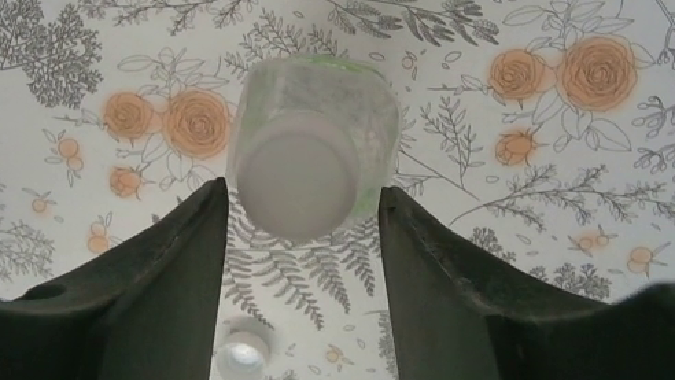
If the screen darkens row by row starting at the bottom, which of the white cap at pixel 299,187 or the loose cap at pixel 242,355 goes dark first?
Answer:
The loose cap
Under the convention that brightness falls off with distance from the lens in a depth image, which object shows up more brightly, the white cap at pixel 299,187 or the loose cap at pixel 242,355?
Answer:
The white cap
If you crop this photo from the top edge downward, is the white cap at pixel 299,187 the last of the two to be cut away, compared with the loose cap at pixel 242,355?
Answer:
No
